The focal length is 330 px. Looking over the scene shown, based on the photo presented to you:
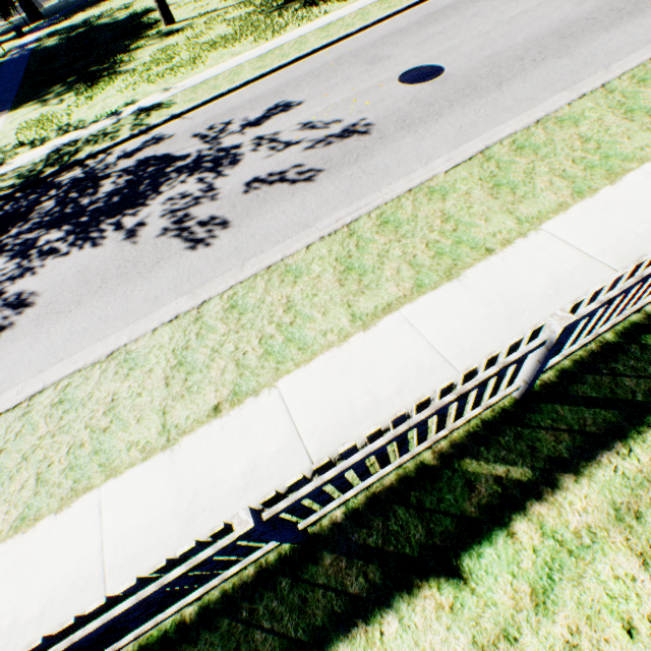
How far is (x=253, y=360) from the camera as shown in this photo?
415 cm

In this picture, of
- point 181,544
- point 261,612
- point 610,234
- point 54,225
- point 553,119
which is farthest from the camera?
point 54,225

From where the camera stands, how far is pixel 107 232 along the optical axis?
23.7 feet

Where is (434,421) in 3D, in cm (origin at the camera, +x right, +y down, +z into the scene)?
(90, 80, 269)

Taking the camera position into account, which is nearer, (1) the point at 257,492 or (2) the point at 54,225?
(1) the point at 257,492

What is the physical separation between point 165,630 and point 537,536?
325cm

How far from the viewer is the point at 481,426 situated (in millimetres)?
3186

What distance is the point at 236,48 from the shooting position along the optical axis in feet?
46.4

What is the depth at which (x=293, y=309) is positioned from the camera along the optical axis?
450 centimetres

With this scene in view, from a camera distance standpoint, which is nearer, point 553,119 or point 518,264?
point 518,264

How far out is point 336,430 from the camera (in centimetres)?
340

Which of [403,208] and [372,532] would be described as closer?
[372,532]

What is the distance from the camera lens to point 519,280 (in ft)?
12.9

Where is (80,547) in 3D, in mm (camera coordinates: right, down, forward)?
(-2488, 2260, 3311)

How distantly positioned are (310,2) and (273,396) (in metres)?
20.7

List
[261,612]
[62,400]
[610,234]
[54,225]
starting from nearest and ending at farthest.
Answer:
[261,612]
[610,234]
[62,400]
[54,225]

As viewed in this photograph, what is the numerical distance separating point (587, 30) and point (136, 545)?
500 inches

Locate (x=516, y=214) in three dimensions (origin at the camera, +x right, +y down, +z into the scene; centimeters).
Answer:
(267, -156, 456)

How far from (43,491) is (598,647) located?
211 inches

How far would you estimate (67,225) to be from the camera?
7.91 metres

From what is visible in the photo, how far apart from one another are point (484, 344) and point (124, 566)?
425 centimetres

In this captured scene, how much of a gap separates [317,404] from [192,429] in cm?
151

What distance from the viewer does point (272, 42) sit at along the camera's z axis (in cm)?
1298
